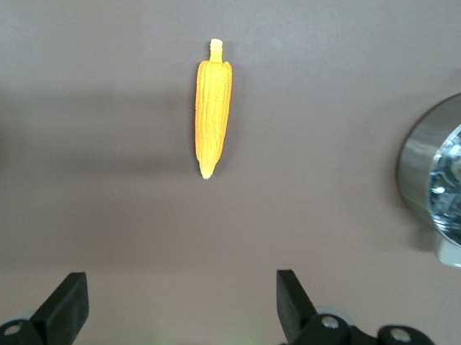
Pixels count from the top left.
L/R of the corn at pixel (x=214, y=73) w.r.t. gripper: Right
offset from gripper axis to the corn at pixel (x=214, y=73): Right by 1.1 in, up by 5.7 in
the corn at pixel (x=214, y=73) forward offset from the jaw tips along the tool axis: 12.0 in
